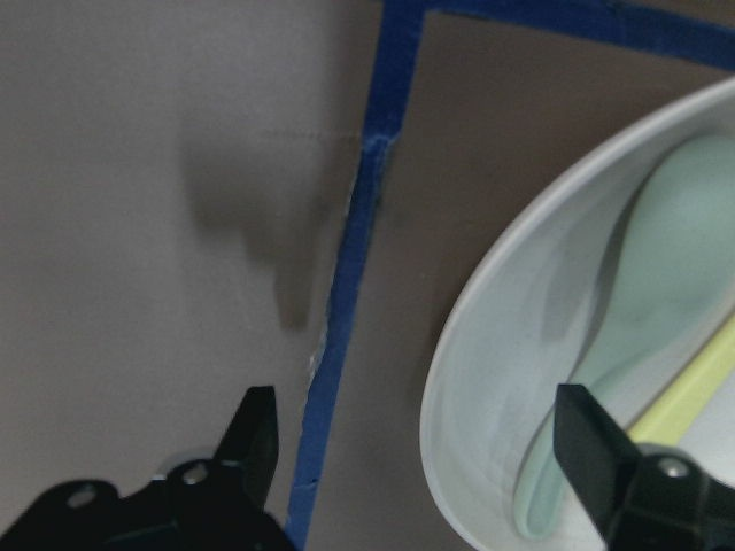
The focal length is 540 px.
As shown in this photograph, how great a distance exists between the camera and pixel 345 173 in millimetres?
147

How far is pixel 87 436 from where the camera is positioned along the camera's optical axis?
0.610 ft

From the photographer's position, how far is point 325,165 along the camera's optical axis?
146 mm

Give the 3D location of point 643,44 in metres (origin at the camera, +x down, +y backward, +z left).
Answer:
(-0.059, -0.138, -0.069)

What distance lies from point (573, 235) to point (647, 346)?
0.06 meters

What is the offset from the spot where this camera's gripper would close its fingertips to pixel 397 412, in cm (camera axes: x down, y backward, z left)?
(1.2, -3.5, 0.4)

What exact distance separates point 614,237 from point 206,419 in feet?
0.49

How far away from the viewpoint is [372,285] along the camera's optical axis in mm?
165

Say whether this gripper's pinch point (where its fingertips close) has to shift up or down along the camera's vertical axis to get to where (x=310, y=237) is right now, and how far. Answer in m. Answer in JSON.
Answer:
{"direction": "up", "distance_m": 0.049}

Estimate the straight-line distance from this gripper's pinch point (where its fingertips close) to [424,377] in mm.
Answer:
28

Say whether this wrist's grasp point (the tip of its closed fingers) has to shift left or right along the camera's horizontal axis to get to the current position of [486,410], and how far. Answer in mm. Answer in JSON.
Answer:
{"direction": "right", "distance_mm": 28}

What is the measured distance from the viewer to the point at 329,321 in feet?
0.56

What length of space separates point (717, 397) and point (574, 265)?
0.297 feet

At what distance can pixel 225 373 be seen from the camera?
0.18 meters

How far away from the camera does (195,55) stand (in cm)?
12.9

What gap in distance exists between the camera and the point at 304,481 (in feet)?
0.68

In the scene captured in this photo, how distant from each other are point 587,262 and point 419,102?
7.5 cm

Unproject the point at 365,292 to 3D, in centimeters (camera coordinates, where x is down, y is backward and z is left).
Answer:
(0.6, -16.6, 0.3)

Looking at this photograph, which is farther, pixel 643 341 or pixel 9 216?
pixel 643 341

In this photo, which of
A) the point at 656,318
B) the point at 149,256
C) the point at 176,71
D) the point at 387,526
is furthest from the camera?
the point at 387,526

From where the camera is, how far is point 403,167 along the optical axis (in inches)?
5.81

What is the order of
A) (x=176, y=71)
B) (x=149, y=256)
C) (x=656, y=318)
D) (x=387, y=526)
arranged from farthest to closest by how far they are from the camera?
1. (x=387, y=526)
2. (x=656, y=318)
3. (x=149, y=256)
4. (x=176, y=71)

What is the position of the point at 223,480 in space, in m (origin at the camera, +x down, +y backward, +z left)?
(0.039, -0.102, 0.029)

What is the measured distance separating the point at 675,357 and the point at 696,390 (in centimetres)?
1.4

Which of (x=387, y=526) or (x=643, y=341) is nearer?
(x=643, y=341)

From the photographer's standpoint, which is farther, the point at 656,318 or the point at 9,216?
the point at 656,318

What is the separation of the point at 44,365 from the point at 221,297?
62 mm
